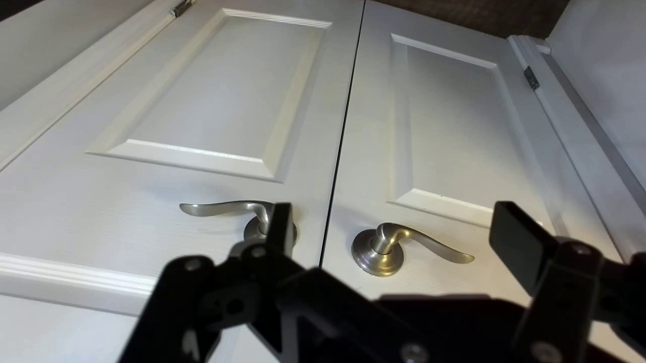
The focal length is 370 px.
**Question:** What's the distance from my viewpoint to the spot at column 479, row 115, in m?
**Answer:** roughly 0.779 m

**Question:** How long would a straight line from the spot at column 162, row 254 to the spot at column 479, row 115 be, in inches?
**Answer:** roughly 25.9 in

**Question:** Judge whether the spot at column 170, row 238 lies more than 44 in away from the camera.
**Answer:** nope

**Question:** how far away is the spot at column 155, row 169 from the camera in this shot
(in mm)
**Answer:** roughly 538 mm

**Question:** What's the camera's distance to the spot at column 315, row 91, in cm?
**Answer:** roughly 72.8 cm

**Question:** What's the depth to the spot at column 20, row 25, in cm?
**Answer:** roughly 78.6 cm

